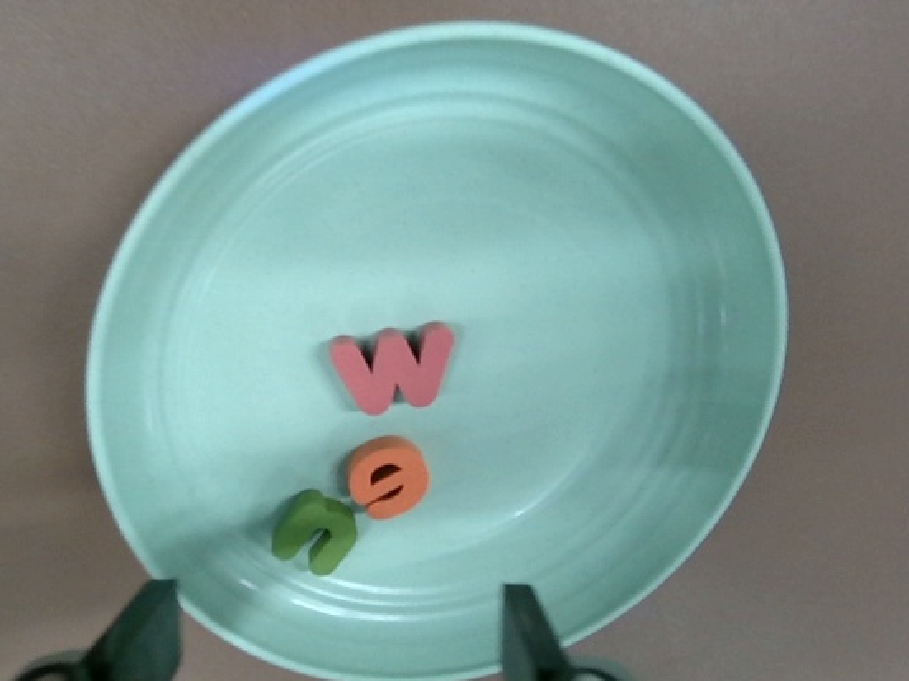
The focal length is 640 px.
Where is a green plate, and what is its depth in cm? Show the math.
Pixel: (647, 225)
Edges: (99, 476), (773, 229)
Apparent span = sqrt((773 - 99)**2 + (476 - 229)**2) = 718 px
Physical span ~ 19.2 cm
Depth = focal length * physical span / apparent span = 640 * 19.2 / 718 = 17.1 cm
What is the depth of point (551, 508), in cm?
22.4
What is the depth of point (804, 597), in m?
0.270
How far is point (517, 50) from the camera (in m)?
0.149
